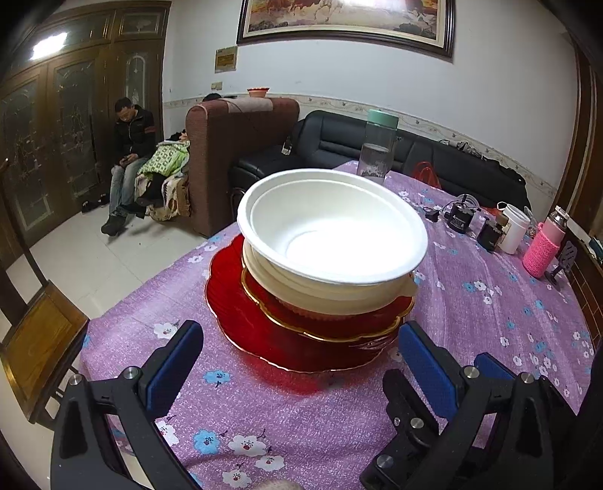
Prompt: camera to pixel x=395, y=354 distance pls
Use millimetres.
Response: The depth is 209 millimetres.

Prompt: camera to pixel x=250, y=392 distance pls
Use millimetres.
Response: The depth is 170 millimetres.

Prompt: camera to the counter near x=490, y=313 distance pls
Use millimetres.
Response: The depth is 266 millimetres.

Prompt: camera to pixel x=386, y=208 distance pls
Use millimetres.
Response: The depth is 215 millimetres.

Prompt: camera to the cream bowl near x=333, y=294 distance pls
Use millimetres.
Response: The depth is 139 millimetres.

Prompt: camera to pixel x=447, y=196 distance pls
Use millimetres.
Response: The depth is 631 millimetres.

